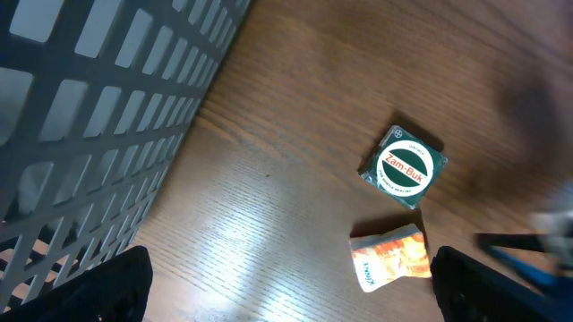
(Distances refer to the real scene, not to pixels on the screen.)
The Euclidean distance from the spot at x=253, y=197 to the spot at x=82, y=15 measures twenty-five centimetres.
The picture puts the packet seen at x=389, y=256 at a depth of twenty-nine centimetres.
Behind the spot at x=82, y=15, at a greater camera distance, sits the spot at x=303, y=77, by twenty-one centimetres.
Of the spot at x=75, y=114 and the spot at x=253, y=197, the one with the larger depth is the spot at x=253, y=197.
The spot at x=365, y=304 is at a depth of thirty-three centimetres.
